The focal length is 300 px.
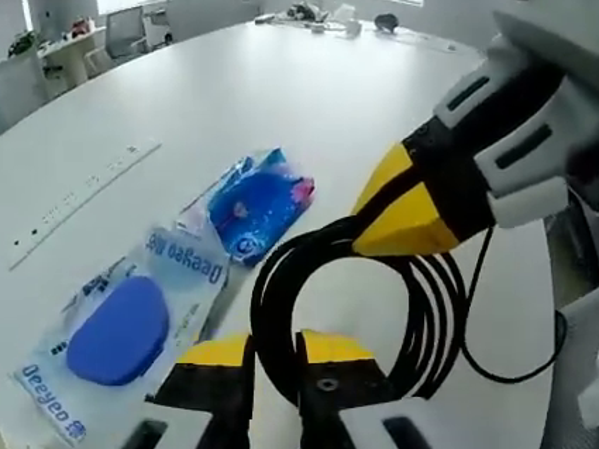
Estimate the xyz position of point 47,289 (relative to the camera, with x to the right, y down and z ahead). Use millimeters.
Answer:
(-263, 76, 224)

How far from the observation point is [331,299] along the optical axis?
0.816 feet

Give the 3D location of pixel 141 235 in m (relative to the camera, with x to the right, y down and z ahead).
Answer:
(-0.168, 0.014, 0.285)

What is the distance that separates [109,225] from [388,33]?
56.27 inches

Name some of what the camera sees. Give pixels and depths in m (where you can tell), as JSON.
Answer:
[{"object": "blue packet", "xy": [255, 200], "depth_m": 0.310}, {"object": "wipes pack", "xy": [128, 318], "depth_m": 0.207}, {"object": "white table", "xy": [281, 100], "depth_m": 0.516}, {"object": "coiled black cable", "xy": [358, 297]}]

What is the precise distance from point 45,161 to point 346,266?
1.752 feet

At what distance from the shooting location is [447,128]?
117 millimetres

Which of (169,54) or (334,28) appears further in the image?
(334,28)

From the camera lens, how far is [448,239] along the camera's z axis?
0.342ft

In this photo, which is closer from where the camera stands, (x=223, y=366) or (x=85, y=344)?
(x=223, y=366)

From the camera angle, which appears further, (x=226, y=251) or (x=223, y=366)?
(x=226, y=251)

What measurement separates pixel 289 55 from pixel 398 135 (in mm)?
500

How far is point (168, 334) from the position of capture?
0.680 feet

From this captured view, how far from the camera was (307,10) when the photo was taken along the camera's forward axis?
1.31m

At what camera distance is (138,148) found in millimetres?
401

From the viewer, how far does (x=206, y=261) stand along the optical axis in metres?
0.24

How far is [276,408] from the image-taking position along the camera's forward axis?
18.3cm

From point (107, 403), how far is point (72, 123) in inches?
23.59
